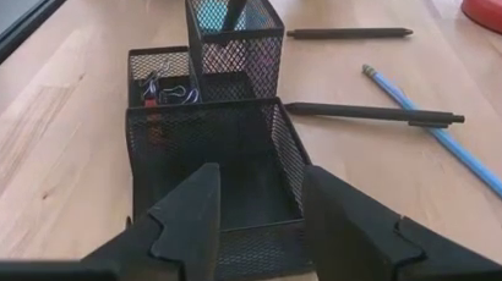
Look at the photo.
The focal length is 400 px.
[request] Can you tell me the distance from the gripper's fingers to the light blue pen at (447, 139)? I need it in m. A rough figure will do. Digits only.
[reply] 0.26
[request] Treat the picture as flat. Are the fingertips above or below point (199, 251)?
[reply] above
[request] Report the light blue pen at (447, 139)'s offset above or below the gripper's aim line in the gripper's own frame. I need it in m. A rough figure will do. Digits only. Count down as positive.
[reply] 0.06
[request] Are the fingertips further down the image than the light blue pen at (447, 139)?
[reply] yes
